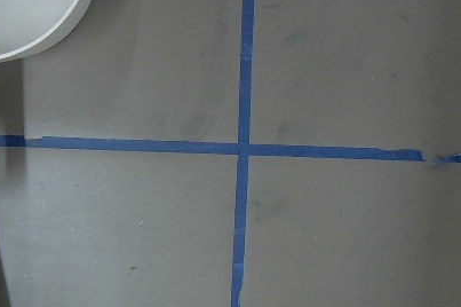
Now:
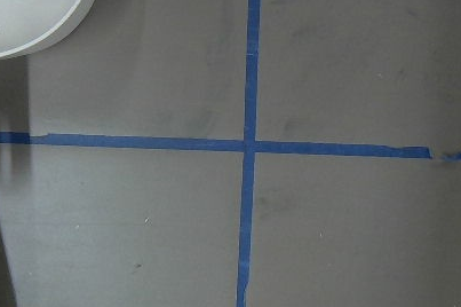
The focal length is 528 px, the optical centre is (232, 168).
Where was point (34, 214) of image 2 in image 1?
[29, 217]
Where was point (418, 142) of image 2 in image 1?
[410, 145]
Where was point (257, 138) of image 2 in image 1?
[251, 141]
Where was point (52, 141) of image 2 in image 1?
[47, 144]
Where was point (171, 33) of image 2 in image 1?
[165, 37]
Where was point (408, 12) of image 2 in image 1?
[400, 16]
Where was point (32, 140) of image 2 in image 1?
[27, 143]
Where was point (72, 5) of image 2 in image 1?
[67, 8]
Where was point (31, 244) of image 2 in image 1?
[26, 247]
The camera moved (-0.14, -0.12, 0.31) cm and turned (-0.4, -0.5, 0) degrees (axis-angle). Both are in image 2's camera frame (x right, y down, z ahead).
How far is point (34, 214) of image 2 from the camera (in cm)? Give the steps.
Match in image 1: (29, 217)
Lens distortion: small
Corrected for the turn = (29, 217) rotated by (0.4, 0.5, 0) degrees = (34, 213)
Shift in y = 213 - 214 = -1 px, too small to triangulate
Depth by eye: about 46.3 cm
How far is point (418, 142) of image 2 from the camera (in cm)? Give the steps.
Match in image 1: (410, 145)
Lens distortion: small
Corrected for the turn = (410, 145) rotated by (0.4, 0.5, 0) degrees = (415, 141)
Shift in x = 415 - 418 = -3 px, too small to triangulate
Depth by eye: about 44.7 cm
